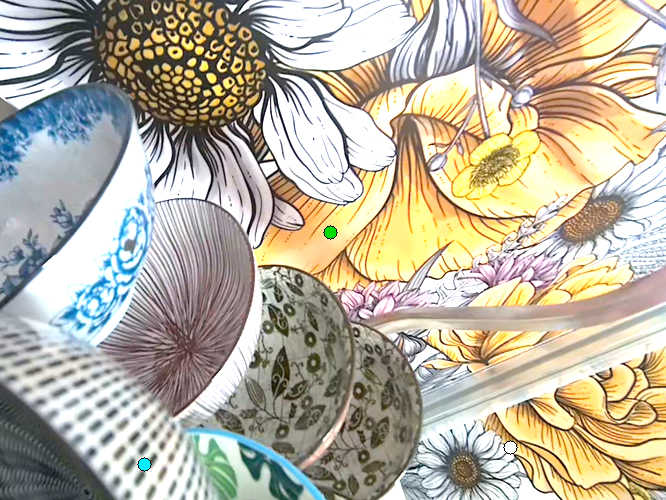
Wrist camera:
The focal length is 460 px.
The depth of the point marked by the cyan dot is six centimetres.
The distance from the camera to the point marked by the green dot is forty centimetres.
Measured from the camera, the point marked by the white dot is sixty-five centimetres away.
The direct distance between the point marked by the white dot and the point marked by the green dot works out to forty-one centimetres.
